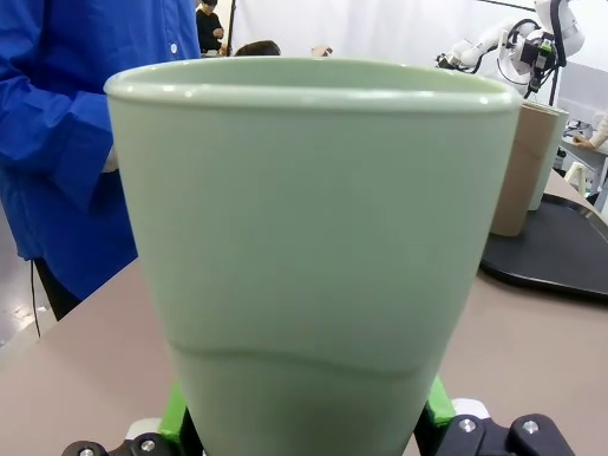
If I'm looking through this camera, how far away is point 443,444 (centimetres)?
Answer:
About 8.6 cm.
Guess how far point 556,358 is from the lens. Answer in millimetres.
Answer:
Point 556,358 sits about 279 mm away.
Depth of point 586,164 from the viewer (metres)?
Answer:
I'd estimate 2.014 m.
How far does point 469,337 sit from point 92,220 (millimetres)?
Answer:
Somewhere around 426 mm.
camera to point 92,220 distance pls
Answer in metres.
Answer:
0.473 m, roughly.
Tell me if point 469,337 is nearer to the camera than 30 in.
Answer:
Yes.
